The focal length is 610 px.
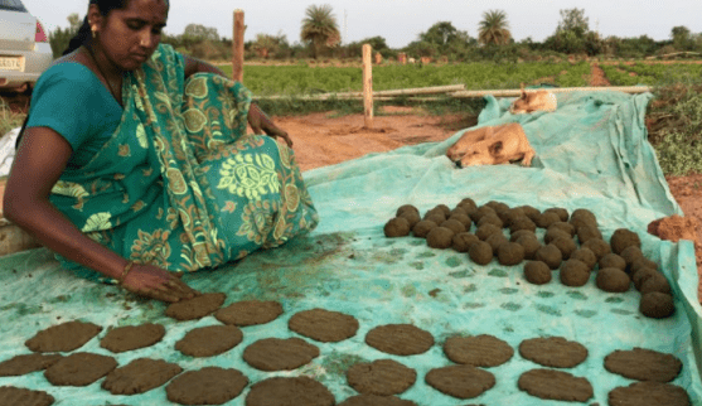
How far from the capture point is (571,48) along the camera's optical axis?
33786 mm

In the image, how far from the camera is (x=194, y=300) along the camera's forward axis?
2.45 meters

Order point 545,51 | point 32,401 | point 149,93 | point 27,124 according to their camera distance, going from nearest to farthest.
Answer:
1. point 32,401
2. point 27,124
3. point 149,93
4. point 545,51

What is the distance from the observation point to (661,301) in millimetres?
2247

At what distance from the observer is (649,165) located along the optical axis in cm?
456

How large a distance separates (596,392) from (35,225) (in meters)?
1.92

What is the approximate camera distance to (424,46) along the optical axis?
133ft

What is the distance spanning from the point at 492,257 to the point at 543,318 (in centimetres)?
56

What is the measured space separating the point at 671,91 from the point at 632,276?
443cm

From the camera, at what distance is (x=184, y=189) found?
2587 millimetres

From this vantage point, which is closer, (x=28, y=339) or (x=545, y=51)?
(x=28, y=339)

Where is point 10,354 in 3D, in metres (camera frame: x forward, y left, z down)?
(2.14, 1.18, 0.53)

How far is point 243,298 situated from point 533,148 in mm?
3658

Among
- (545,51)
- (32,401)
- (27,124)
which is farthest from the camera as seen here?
(545,51)

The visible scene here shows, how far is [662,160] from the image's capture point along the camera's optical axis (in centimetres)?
532

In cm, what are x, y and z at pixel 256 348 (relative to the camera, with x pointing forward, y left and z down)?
(209, 32, 50)

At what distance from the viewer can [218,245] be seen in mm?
2660

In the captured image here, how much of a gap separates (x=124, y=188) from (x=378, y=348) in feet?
4.23

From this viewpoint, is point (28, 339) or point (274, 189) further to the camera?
point (274, 189)

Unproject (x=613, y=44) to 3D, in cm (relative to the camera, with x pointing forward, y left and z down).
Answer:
(3626, -1577, -951)

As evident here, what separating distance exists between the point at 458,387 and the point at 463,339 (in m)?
0.32

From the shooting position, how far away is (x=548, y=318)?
7.63 feet

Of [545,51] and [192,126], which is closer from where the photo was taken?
[192,126]
